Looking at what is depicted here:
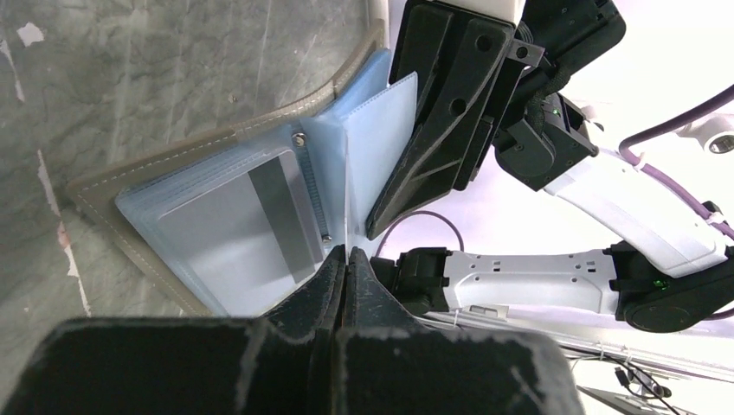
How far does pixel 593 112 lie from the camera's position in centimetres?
65.3

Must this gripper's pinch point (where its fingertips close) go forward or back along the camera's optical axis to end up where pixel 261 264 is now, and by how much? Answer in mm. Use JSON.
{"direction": "forward", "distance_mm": 32}

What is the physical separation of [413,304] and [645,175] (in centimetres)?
29.4

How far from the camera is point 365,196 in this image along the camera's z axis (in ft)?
0.586

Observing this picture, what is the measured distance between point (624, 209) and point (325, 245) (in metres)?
0.279

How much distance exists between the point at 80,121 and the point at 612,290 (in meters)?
0.477

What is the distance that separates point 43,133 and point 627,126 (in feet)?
2.559

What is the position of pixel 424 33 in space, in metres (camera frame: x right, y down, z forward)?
(0.029, -0.087, 0.183)

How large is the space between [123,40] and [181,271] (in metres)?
0.098

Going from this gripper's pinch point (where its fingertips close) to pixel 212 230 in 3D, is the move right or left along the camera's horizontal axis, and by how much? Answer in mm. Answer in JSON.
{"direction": "left", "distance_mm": 57}

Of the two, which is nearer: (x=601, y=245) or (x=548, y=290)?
(x=548, y=290)

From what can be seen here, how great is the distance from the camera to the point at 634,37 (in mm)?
597

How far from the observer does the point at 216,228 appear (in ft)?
0.502

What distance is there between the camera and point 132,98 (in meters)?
0.160

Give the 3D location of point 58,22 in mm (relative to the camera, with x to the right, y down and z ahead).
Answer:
(-106, -65, 127)

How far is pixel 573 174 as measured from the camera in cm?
30.8

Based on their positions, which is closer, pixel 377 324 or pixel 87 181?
pixel 377 324

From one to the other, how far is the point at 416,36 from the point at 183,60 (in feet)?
0.384

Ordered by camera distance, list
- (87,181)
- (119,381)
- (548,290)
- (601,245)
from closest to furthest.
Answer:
1. (119,381)
2. (87,181)
3. (548,290)
4. (601,245)

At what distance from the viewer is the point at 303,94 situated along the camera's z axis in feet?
1.076

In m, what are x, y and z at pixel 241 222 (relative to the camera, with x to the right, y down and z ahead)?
(-0.053, 0.005, 0.160)

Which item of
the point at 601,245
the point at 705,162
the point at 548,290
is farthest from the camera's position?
the point at 601,245

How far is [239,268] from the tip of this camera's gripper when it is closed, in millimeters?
58

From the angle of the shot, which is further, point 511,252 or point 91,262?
point 511,252

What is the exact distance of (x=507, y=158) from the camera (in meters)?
0.297

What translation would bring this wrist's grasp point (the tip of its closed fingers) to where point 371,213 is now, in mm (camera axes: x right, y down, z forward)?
(9, -16, 41)

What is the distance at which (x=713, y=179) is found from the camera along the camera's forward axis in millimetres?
626
